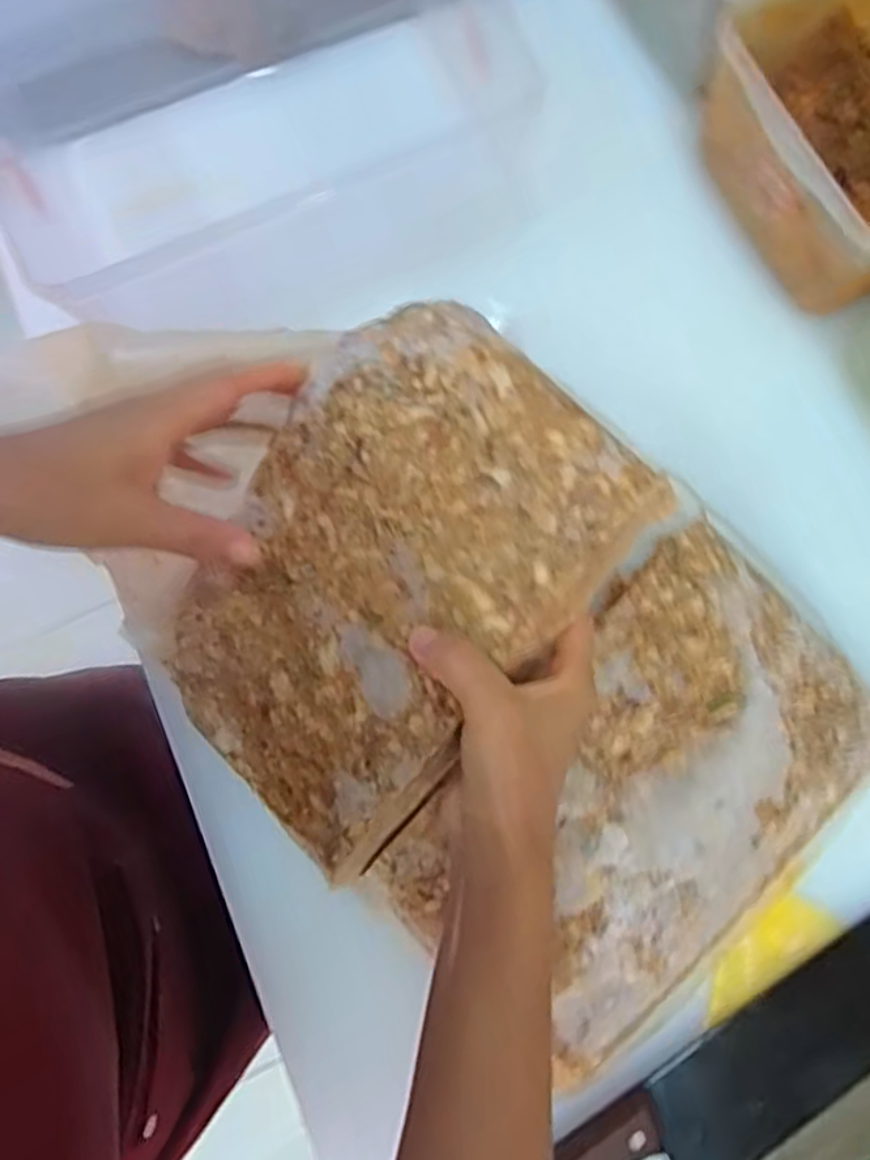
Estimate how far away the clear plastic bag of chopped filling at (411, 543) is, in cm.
35.8
